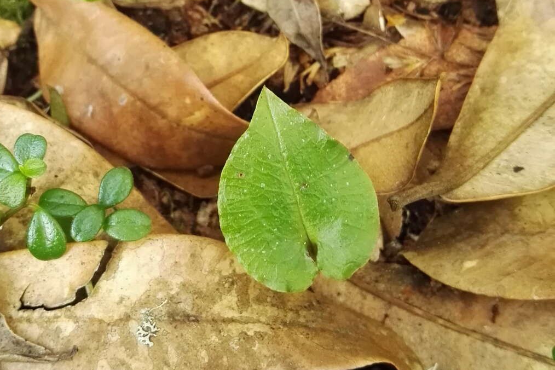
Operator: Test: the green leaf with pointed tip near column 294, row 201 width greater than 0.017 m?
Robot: yes
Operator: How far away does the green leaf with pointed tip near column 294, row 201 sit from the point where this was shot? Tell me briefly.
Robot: Maybe 0.203 m.
